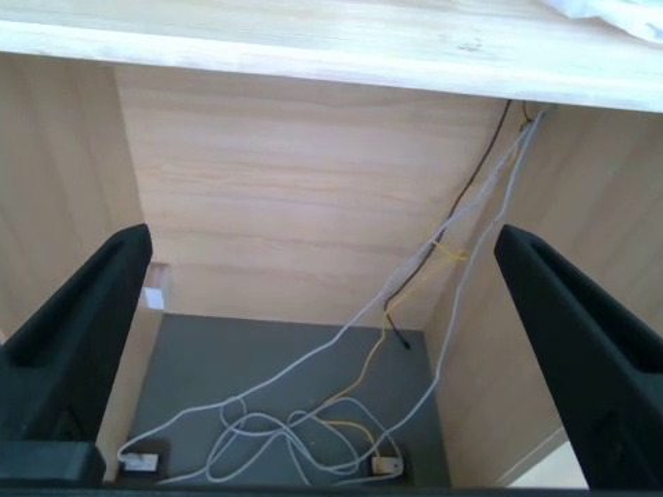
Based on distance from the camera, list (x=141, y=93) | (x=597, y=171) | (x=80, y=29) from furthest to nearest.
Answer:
(x=141, y=93) → (x=597, y=171) → (x=80, y=29)

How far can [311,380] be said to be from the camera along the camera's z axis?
1226mm

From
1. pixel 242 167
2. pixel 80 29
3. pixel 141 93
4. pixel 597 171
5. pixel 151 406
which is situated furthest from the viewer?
pixel 151 406

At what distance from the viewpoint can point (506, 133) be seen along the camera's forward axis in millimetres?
909

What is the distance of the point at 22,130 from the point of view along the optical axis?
0.54 metres

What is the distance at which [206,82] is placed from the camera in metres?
0.82

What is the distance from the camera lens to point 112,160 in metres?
0.82

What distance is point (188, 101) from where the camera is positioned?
84.5 centimetres

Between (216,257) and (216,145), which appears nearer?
(216,145)

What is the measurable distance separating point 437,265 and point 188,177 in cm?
62.9

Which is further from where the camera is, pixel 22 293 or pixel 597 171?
pixel 597 171

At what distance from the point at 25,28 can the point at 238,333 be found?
3.680 feet

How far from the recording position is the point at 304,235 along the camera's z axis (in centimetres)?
109.6

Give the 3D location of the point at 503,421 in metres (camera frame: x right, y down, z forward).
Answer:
(0.328, 0.333, 0.913)

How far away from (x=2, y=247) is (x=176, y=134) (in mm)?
451

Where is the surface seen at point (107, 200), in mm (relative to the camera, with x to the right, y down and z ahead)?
(-404, -86, 815)

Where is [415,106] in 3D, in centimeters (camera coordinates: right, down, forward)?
(15.4, -26.0, 87.6)

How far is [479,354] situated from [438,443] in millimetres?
298

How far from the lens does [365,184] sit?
3.268ft

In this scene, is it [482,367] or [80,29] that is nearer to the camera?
[80,29]

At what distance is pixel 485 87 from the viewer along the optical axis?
0.26m

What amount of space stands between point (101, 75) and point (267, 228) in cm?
46.9

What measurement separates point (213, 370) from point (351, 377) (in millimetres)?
368
